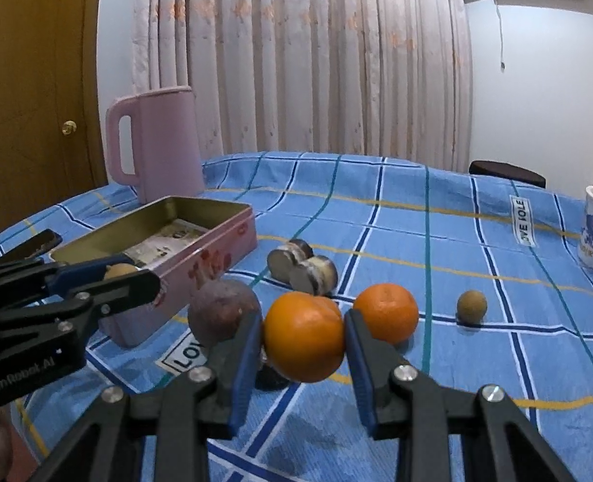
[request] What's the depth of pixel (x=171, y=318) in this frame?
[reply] 9 inches
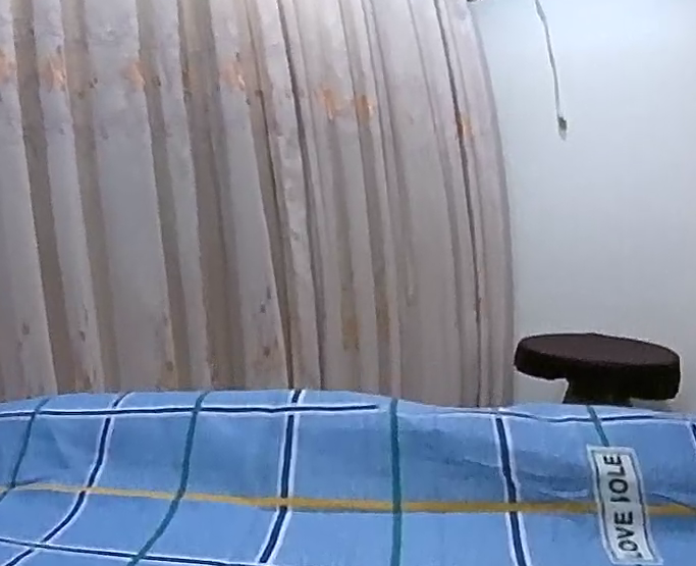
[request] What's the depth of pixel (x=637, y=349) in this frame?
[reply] 83 inches
